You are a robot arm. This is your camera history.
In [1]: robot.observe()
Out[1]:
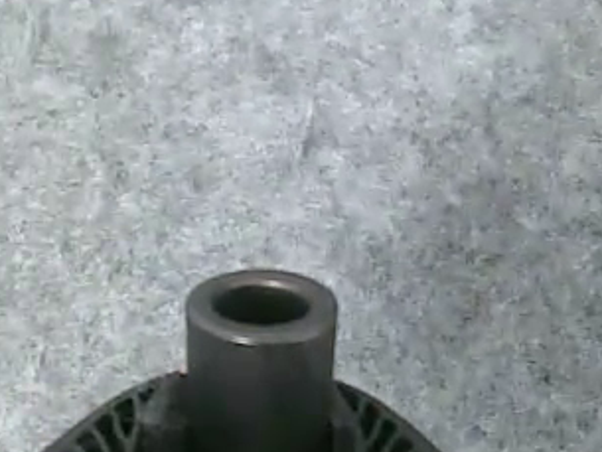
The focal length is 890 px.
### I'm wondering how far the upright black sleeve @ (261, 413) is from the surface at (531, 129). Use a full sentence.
From the surface at (531, 129) to the upright black sleeve @ (261, 413) it is 139 mm.

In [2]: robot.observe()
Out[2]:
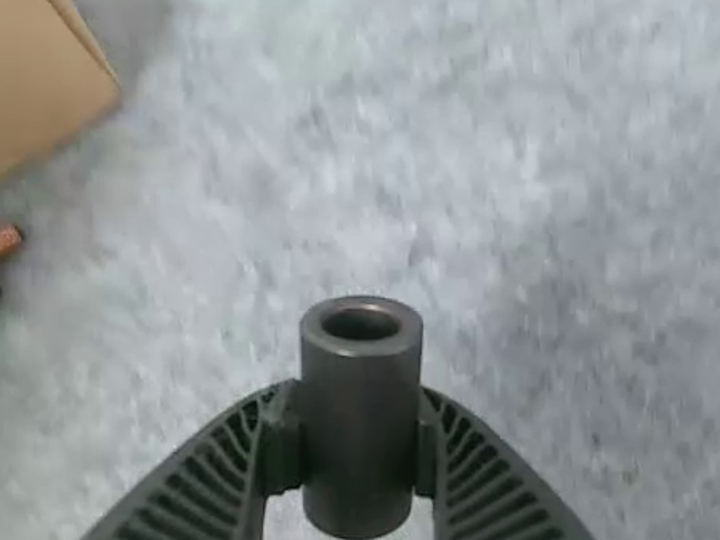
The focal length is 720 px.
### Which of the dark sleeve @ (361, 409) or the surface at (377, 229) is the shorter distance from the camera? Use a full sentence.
Out of the dark sleeve @ (361, 409) and the surface at (377, 229), closest to the camera is the dark sleeve @ (361, 409).

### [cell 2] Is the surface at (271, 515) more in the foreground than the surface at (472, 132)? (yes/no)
Yes.

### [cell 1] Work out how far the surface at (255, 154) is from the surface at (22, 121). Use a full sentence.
The distance of the surface at (255, 154) from the surface at (22, 121) is about 67 mm.

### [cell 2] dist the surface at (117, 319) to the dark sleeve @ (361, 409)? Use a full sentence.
The surface at (117, 319) and the dark sleeve @ (361, 409) sit about 170 mm from each other.

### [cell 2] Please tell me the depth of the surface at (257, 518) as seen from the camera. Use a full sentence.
The image puts the surface at (257, 518) at a depth of 104 mm.

